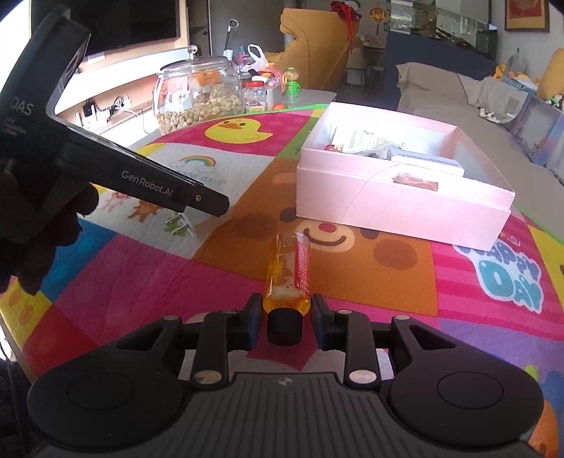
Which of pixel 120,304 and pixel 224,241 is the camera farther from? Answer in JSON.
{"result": "pixel 224,241"}
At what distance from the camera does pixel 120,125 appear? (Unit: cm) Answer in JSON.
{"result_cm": 174}
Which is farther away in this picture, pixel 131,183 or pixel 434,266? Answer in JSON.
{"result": "pixel 434,266"}
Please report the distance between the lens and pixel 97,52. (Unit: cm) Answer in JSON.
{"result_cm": 128}
